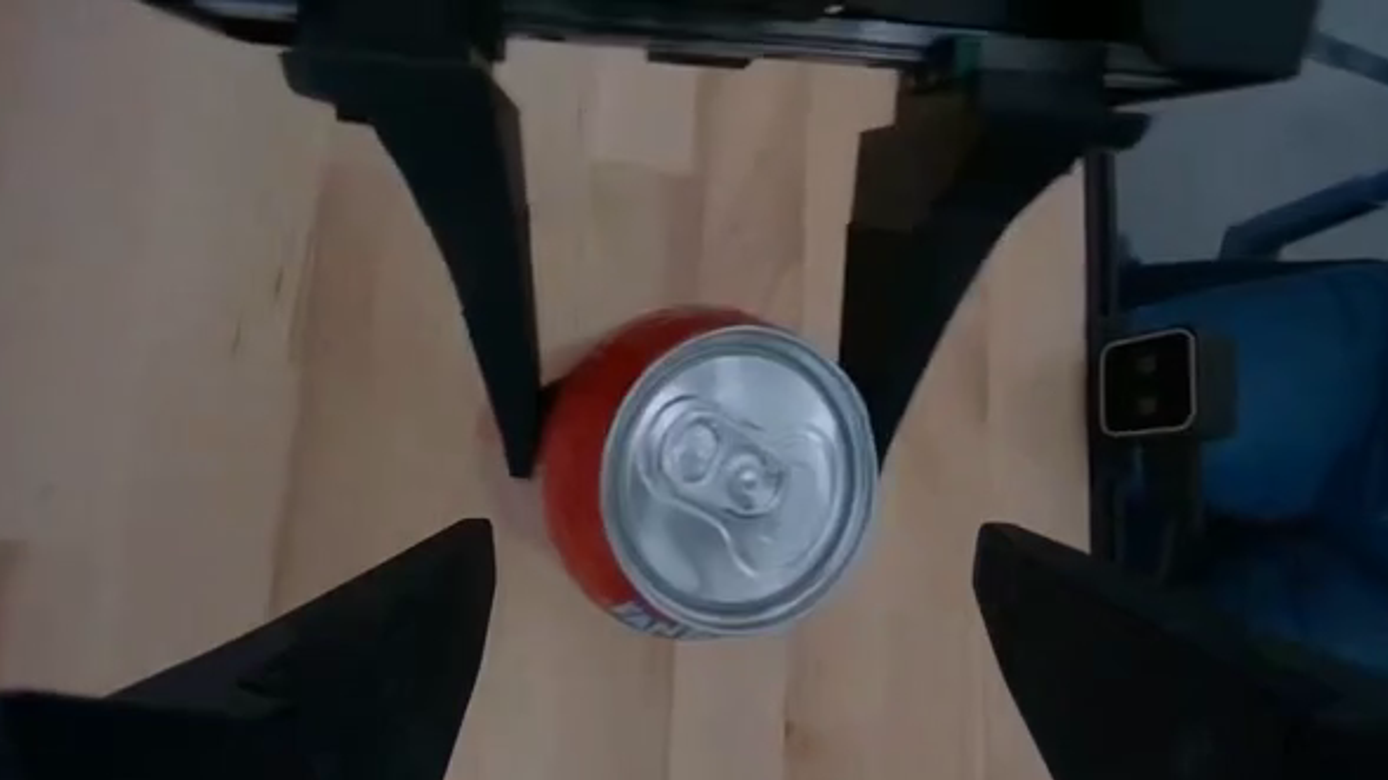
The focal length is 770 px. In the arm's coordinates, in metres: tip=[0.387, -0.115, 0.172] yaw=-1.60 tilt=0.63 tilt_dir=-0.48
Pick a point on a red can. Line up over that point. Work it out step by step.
Red can: pixel (708, 434)
Going straight down, the gripper lands at: (703, 570)
Offset right in the image ≈ -0.001 m
Offset up in the image ≈ 0.023 m
Image right, in the arm's axes = (cos(yaw), sin(yaw)) = (cos(-1.60), sin(-1.60)) = (-0.029, -1.000)
Image up, in the arm's axes = (-sin(yaw), cos(yaw)) = (1.000, -0.029)
Move = offset right × image right + offset up × image up = -0.001 × (-0.029, -1.000) + 0.023 × (1.000, -0.029) = (0.023, 0.000) m
Target = tip + move = (0.387, -0.115) + (0.023, 0.000) = (0.410, -0.115) m
Distance to move = √(0.023² + 0.000²) = 0.023 m
Lined up already (within 0.02 m)? 0.023 ≥ 0.02, so no
